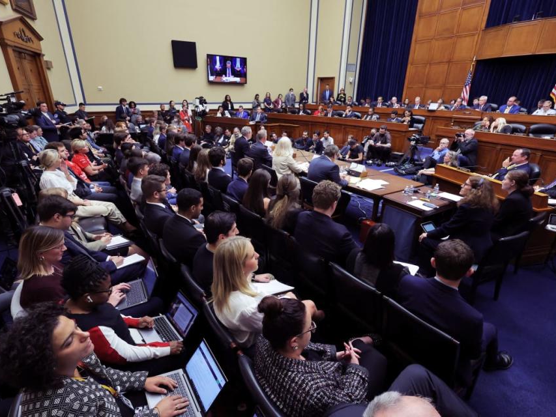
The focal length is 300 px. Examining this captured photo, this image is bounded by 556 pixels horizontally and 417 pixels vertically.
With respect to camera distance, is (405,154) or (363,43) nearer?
(405,154)

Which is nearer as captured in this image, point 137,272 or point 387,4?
point 137,272

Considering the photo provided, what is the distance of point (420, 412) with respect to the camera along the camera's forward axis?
826 millimetres

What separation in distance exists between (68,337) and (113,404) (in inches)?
11.6

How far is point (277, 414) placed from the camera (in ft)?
3.19

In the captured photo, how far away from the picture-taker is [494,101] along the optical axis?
1041 centimetres

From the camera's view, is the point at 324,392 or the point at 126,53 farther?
the point at 126,53

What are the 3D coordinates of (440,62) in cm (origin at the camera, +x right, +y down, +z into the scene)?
(588, -529, 1080)

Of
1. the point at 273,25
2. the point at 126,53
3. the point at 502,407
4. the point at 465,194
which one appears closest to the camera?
the point at 502,407

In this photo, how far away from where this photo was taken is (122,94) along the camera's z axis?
33.2 ft

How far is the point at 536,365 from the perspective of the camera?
2167 mm

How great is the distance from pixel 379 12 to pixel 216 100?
7860 millimetres

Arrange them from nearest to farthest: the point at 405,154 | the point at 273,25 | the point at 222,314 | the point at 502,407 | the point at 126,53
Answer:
the point at 222,314
the point at 502,407
the point at 405,154
the point at 126,53
the point at 273,25

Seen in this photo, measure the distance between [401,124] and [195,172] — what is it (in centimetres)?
582

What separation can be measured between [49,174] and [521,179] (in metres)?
4.77

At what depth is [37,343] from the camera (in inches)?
34.7

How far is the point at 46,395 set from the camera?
35.2 inches

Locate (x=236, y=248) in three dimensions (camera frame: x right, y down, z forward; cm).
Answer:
(-21, 20, 149)

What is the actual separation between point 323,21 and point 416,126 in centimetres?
733

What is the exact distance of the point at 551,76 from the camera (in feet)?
29.3

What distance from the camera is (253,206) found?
117 inches

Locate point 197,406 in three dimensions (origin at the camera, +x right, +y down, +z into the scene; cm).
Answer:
(-36, 87, 129)

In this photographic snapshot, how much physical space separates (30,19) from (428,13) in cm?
1224
